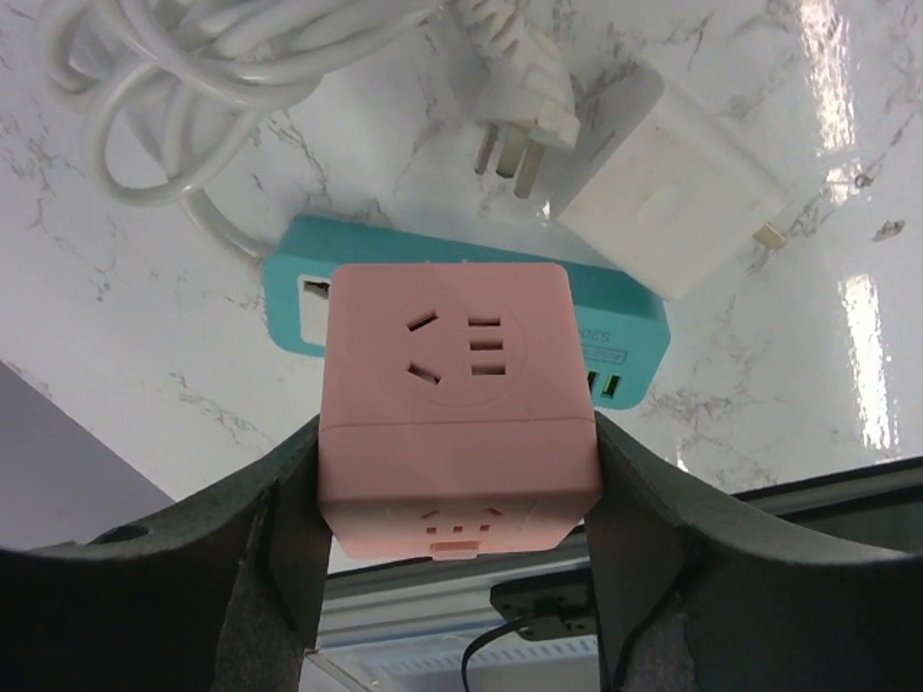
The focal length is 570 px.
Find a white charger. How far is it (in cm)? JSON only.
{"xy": [658, 188], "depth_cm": 17.7}
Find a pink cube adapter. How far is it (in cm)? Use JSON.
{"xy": [459, 426], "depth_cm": 11.6}
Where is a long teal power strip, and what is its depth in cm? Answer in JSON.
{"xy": [620, 316], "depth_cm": 21.0}
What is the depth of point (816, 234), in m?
0.214
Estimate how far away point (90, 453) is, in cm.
35.8
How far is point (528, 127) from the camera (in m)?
0.172
